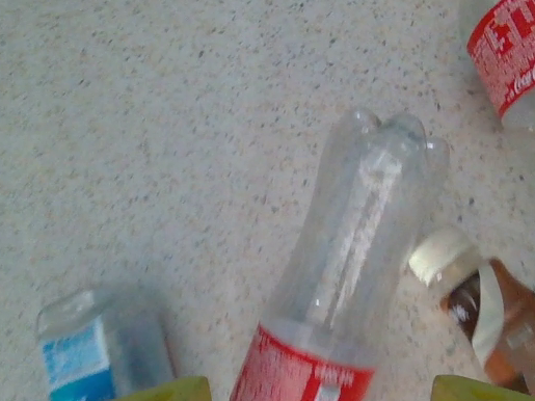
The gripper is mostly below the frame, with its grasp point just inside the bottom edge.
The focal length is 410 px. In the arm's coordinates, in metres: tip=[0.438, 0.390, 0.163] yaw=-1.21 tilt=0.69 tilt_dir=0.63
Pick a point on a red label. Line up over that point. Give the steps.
Red label: at (304, 394)
Where the gripper would land: (366, 362)
Offset right in the image: about -0.026 m
Offset up in the image: about -0.013 m
Image right, in the arm's axes = (cos(yaw), sin(yaw)) = (cos(-1.21), sin(-1.21)) = (0.353, -0.936)
Image up, in the arm's axes = (-sin(yaw), cos(yaw)) = (0.936, 0.353)
Move = offset right * image right + offset up * image up = -0.026 * (0.353, -0.936) + (-0.013) * (0.936, 0.353) = (-0.021, 0.020) m
Target = tip + move = (0.438, 0.390) + (-0.021, 0.020) = (0.417, 0.410) m
Distance to move = sqrt((-0.021)^2 + 0.020^2) = 0.029 m
Already lined up (within 0.02 m)? 0.029 >= 0.02, so no
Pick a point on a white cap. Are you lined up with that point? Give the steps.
White cap: at (446, 258)
Where the gripper would land: (366, 362)
Offset right in the image: about 0.040 m
Offset up in the image: about 0.048 m
Image right, in the arm's axes = (cos(yaw), sin(yaw)) = (cos(-1.21), sin(-1.21)) = (0.353, -0.936)
Image up, in the arm's axes = (-sin(yaw), cos(yaw)) = (0.936, 0.353)
Move = offset right * image right + offset up * image up = 0.040 * (0.353, -0.936) + 0.048 * (0.936, 0.353) = (0.059, -0.020) m
Target = tip + move = (0.438, 0.390) + (0.059, -0.020) = (0.497, 0.370) m
Distance to move = sqrt(0.059^2 + (-0.020)^2) = 0.062 m
Lined up (within 0.02 m)? 0.062 >= 0.02, so no
